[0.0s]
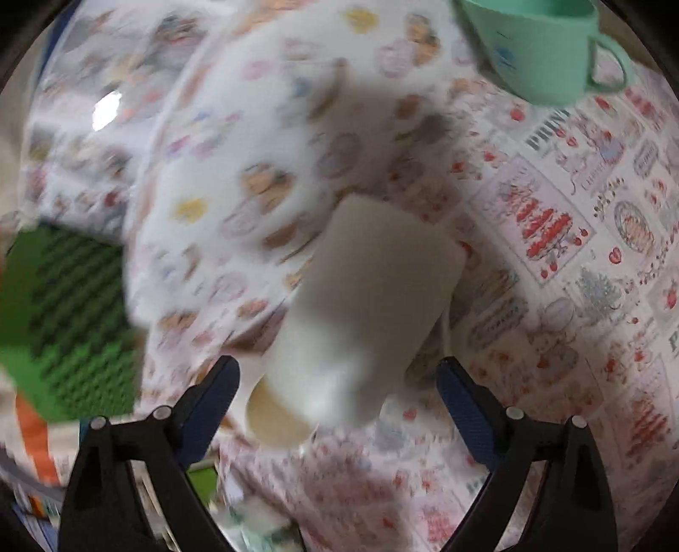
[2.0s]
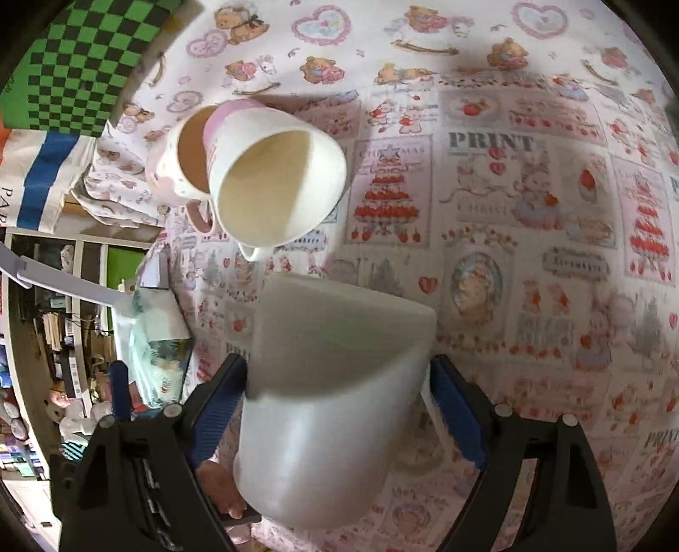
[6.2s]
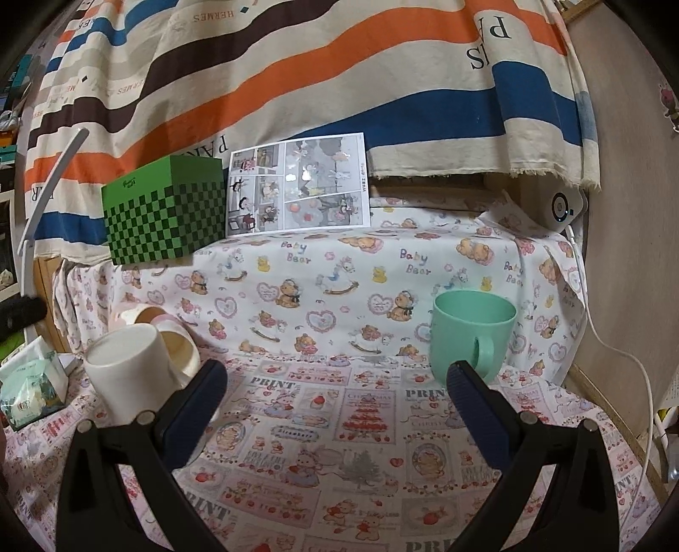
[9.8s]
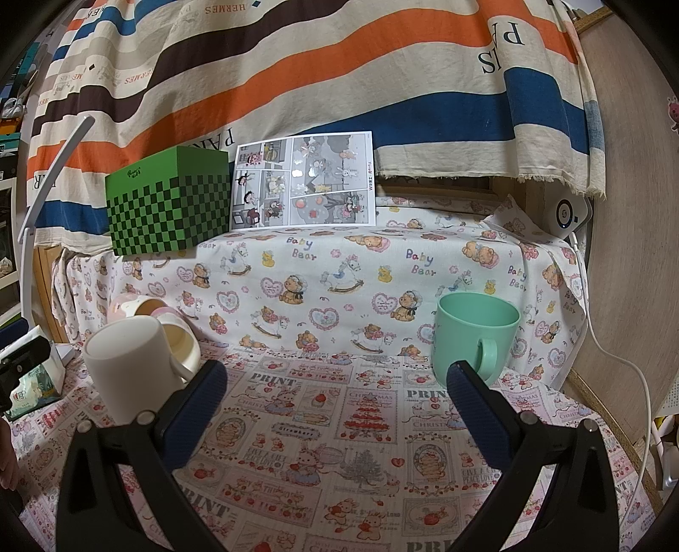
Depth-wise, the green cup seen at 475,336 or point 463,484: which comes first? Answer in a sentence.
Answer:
Checking the green cup seen at 475,336 against point 463,484, the one with less depth is point 463,484.
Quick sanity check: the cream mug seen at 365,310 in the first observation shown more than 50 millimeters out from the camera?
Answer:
yes
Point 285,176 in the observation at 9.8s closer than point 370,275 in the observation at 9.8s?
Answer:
no
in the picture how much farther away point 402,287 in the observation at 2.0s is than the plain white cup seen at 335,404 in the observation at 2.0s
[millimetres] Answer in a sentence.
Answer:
The depth gap between the plain white cup seen at 335,404 in the observation at 2.0s and the farther point 402,287 in the observation at 2.0s is 55 millimeters.
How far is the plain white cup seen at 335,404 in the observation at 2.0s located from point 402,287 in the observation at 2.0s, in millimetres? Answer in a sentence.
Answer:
The segment joining the plain white cup seen at 335,404 in the observation at 2.0s and point 402,287 in the observation at 2.0s has a length of 78 millimeters.
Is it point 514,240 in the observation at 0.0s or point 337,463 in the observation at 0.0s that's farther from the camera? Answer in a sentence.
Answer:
Out of point 514,240 in the observation at 0.0s and point 337,463 in the observation at 0.0s, the one further from the camera is point 337,463 in the observation at 0.0s.
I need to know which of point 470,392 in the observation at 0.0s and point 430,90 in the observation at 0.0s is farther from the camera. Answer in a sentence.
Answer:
In terms of distance to the camera, between point 470,392 in the observation at 0.0s and point 430,90 in the observation at 0.0s the larger belongs to point 430,90 in the observation at 0.0s.
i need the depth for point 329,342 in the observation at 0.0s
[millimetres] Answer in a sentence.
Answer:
Point 329,342 in the observation at 0.0s appears at a camera distance of 121 millimeters.
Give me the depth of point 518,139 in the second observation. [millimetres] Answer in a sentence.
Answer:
From the look of it, point 518,139 in the second observation is 105 millimeters from the camera.
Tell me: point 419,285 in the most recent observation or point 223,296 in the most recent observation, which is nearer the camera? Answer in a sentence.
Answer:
Between point 419,285 in the most recent observation and point 223,296 in the most recent observation, the lens is nearest to point 419,285 in the most recent observation.
